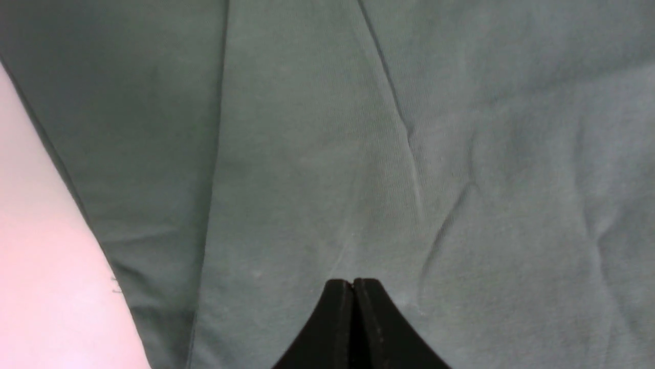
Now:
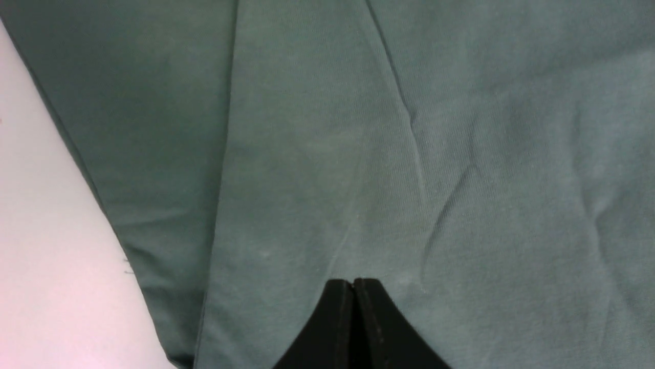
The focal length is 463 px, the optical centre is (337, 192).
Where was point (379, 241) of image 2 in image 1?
[375, 261]
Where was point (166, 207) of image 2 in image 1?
[154, 224]
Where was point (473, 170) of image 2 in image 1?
[472, 187]
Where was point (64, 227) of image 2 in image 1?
[50, 244]
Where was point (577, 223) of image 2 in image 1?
[579, 243]
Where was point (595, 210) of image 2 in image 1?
[598, 230]
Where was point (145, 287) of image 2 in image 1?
[133, 306]
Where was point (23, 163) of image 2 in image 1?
[7, 177]
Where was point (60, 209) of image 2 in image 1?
[45, 225]
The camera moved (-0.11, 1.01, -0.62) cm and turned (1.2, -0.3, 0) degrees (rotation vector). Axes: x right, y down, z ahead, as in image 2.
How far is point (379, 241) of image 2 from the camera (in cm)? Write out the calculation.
Match in image 1: (375, 261)
Lens distortion: small
Corrected for the turn = (375, 261) rotated by (-1.2, 0.3, 0) degrees = (378, 271)
Parallax in y = 271 − 241 = 30 px
Pixels from centre = 271 − 192 = 79 px
Depth = (focal length × move down − pixels from centre × move ahead) / parallax = (463 × 1.01 − 79 × (-0.62)) / 30 = (467.63 − (-48.98)) / 30 = 516.61 / 30 = 17.2 cm
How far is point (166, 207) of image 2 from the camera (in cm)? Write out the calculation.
Match in image 1: (154, 224)
Lens distortion: small
Corrected for the turn = (154, 224) rotated by (-1.2, 0.3, 0) degrees = (156, 234)
Parallax in y = 234 − 207 = 27 px
Pixels from centre = 234 − 192 = 42 px
Depth = (focal length × move down − pixels from centre × move ahead) / parallax = (463 × 1.01 − 42 × (-0.62)) / 27 = (467.63 − (-26.04)) / 27 = 493.67 / 27 = 18.3 cm
